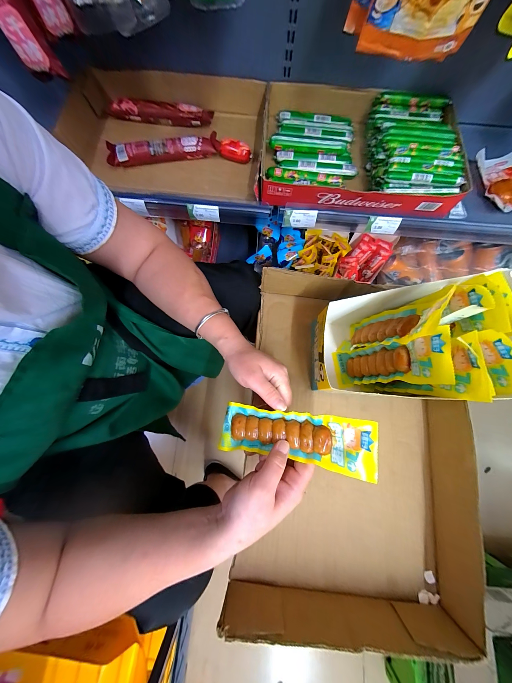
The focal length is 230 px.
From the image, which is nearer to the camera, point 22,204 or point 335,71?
point 22,204

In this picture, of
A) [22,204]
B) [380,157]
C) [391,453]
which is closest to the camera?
[22,204]

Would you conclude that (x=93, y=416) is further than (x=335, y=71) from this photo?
No

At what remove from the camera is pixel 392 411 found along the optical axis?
0.344 m

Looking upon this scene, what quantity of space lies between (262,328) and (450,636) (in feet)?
1.377

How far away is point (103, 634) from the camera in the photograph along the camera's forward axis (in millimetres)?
383

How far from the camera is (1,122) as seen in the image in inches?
6.47

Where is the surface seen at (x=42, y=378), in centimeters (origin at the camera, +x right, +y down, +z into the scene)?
(-19.3, 3.4, 20.6)

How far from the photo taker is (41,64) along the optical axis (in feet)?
0.980

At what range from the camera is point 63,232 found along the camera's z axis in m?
0.228

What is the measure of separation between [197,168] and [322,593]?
0.803 m

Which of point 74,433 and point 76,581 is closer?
point 76,581

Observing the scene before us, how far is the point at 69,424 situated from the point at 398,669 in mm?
1010

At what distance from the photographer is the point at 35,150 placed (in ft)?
0.604

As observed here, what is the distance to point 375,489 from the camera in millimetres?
320

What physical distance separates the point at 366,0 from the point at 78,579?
2.552 ft

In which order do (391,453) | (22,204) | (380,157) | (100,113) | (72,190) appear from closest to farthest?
(22,204) < (72,190) < (391,453) < (380,157) < (100,113)

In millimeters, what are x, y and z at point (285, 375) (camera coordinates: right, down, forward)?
(37, 43, 286)

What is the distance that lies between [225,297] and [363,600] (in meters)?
0.452

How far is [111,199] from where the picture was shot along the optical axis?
0.852 feet

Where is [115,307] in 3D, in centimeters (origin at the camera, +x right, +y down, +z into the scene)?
(-22.8, -5.6, 37.2)

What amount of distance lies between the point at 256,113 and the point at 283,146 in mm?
159

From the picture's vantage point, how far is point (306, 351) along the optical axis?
0.373 meters
